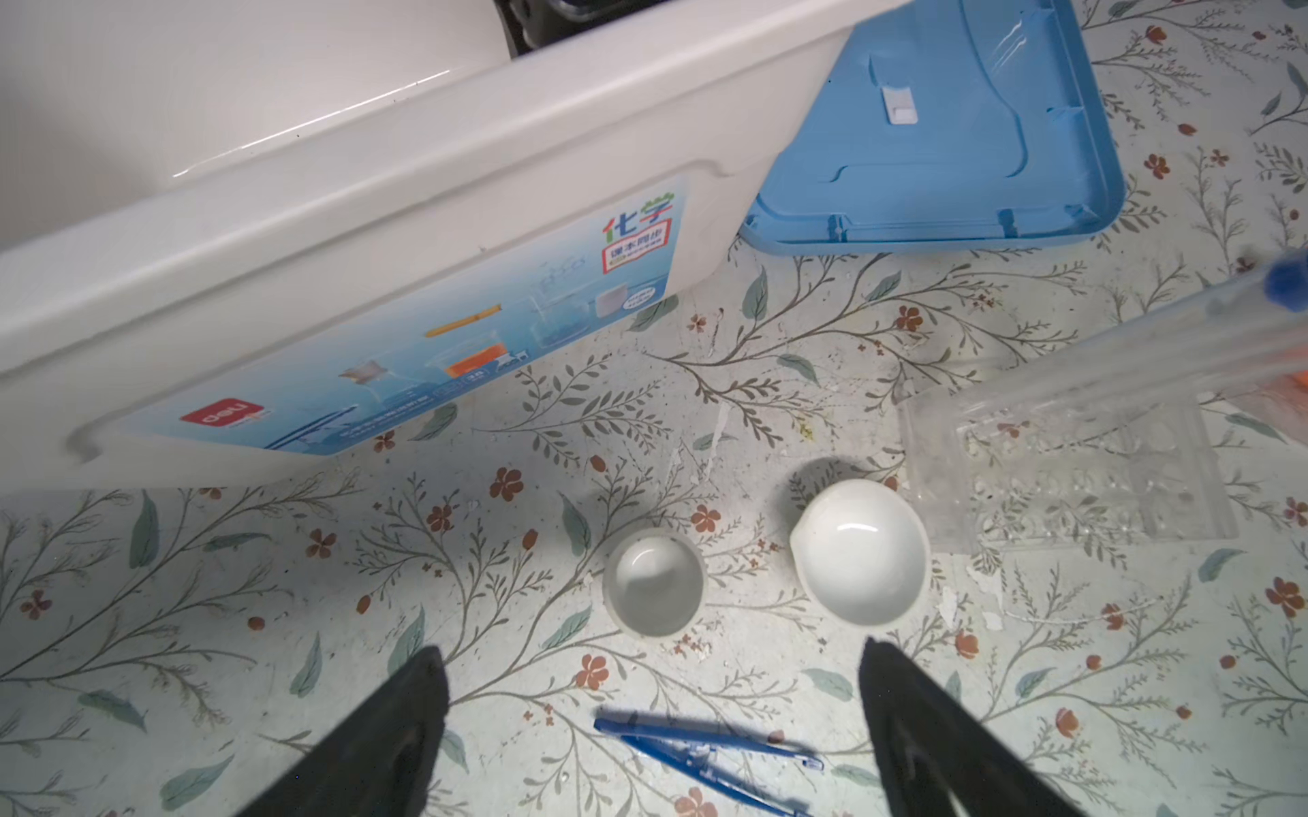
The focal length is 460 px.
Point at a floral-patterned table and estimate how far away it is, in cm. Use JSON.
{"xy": [212, 565], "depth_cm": 22.4}
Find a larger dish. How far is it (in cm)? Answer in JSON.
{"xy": [861, 553], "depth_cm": 23.2}
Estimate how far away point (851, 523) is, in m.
0.230
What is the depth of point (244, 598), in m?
0.222
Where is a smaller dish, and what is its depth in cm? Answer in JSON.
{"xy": [656, 583], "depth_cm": 22.3}
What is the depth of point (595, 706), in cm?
22.0
